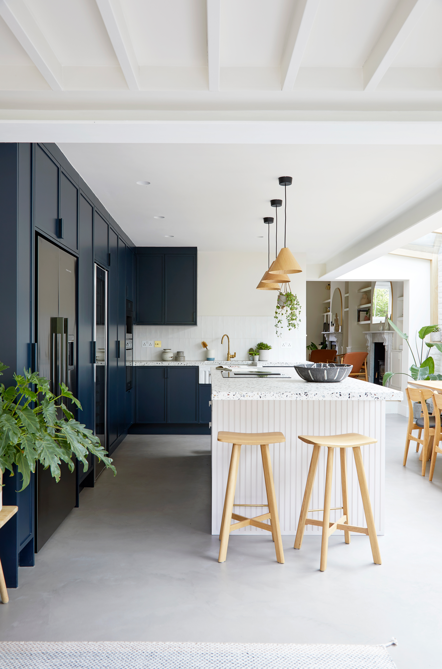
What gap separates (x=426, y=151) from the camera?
9.75ft

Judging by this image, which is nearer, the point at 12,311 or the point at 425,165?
the point at 12,311

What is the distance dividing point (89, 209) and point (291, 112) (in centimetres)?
220

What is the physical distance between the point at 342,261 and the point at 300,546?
14.5ft

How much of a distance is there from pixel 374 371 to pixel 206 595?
8147 millimetres

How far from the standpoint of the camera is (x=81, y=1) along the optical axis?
1637mm

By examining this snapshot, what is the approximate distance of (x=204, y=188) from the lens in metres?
3.78

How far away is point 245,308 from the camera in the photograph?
21.5ft

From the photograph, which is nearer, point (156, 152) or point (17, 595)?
point (17, 595)

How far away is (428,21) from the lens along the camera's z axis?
170cm

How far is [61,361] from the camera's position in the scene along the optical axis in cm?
295

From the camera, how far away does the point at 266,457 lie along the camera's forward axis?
8.42ft

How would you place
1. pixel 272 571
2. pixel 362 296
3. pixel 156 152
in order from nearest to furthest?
pixel 272 571 < pixel 156 152 < pixel 362 296

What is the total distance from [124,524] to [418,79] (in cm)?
306

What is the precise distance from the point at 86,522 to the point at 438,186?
12.1ft

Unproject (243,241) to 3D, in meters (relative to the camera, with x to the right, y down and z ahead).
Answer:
(0.29, -1.20, 5.82)

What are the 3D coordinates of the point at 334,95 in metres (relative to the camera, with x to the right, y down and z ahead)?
(0.51, -1.08, 2.03)

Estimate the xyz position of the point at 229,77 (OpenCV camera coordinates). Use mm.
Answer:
(37, -1132, 1985)

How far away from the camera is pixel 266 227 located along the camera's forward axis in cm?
504

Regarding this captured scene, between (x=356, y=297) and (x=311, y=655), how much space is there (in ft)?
30.4

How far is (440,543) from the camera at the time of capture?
2.80 m

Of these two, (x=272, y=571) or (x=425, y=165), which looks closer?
(x=272, y=571)

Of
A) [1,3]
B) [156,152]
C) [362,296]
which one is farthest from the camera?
[362,296]
